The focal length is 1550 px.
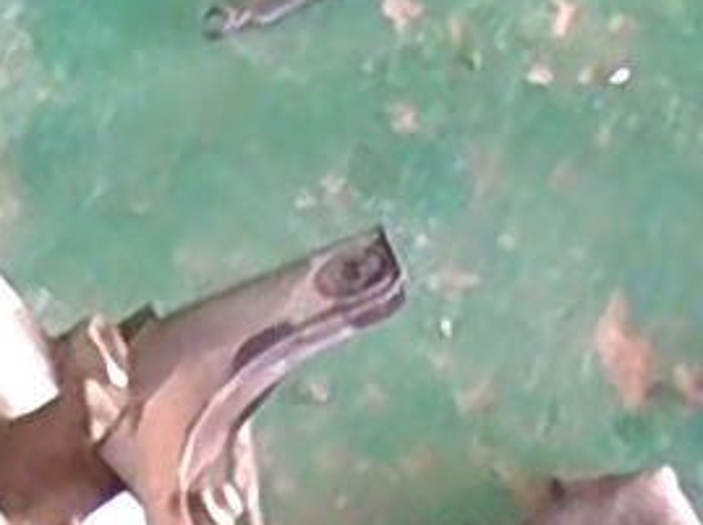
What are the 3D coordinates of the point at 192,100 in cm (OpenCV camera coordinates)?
(-7.6, -7.7, 74.0)

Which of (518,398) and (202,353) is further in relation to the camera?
(518,398)

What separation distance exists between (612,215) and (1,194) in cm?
28.2

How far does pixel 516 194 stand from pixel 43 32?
0.242m

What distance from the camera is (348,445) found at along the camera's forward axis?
66.5 cm

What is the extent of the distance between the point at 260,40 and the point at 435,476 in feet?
0.775

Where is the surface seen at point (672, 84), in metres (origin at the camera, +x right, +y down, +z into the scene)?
(0.157, -0.086, 0.757)

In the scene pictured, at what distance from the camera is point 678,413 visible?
673mm

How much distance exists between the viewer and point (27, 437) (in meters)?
0.400

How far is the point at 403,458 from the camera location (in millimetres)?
661

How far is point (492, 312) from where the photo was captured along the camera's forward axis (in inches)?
27.27

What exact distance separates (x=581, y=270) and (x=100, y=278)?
21.7 centimetres

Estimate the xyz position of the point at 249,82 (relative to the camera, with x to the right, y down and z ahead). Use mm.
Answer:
(-49, -86, 747)

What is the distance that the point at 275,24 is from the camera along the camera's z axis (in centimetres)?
76.1

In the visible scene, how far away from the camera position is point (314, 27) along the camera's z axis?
763 mm

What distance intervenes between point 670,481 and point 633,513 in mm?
22

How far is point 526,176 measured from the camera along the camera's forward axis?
0.735 m

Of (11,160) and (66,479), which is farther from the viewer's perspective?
(11,160)

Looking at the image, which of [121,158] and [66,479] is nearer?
[66,479]

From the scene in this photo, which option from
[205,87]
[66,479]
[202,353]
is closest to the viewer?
[202,353]

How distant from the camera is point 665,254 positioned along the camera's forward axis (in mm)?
709

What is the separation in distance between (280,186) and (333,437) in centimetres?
12.5

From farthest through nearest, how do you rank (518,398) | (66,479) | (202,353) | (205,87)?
(205,87), (518,398), (66,479), (202,353)
